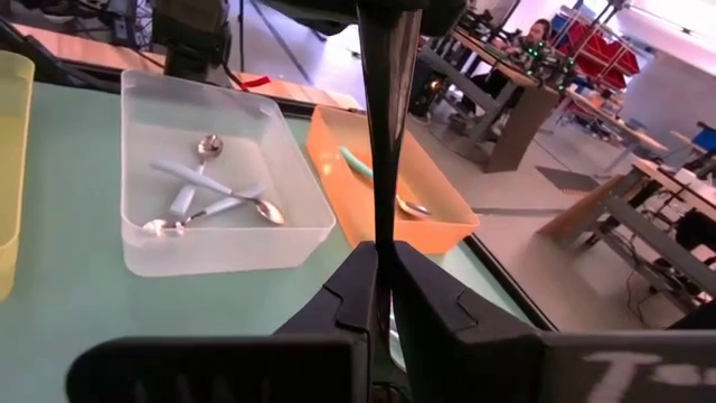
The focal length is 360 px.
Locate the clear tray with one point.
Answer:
(135,90)

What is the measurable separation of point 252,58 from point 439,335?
11.100ft

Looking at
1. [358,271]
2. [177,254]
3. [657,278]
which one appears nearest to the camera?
[358,271]

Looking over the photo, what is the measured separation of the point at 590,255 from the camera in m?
2.883

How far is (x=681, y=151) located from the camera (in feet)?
13.926

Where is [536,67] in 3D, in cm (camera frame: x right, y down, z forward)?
(163.7, -120.0, 329.0)

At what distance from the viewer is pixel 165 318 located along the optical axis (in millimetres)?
288

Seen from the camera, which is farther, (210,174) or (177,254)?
(210,174)

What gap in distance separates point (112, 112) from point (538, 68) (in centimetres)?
362.2

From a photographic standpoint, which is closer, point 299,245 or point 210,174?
point 299,245

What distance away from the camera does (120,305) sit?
0.280 meters

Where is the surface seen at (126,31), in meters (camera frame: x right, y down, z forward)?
(-1.106, -0.812, 1.748)

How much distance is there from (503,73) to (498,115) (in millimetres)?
369

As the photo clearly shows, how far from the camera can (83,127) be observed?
1.325 feet

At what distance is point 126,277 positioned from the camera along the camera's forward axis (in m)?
0.300

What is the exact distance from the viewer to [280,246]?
1.132 ft

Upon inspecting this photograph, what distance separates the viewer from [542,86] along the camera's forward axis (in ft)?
10.421

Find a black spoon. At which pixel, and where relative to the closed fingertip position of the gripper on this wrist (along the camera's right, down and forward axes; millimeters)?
[386,134], offset (-3, -34, -24)

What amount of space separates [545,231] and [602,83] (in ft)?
9.965
